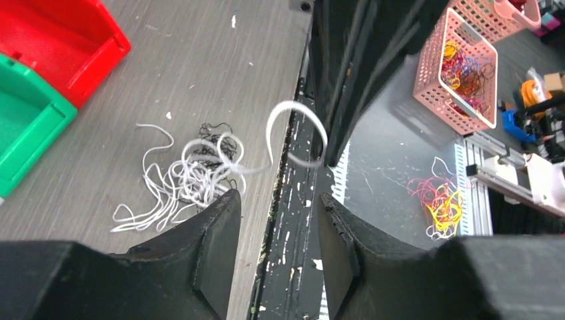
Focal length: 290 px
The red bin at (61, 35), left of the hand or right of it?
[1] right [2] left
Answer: 2
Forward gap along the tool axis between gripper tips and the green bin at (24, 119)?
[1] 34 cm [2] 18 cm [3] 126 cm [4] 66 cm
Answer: 2
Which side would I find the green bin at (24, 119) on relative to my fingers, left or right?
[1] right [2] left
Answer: 2
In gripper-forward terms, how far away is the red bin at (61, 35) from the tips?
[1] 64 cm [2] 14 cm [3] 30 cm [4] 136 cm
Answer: 3
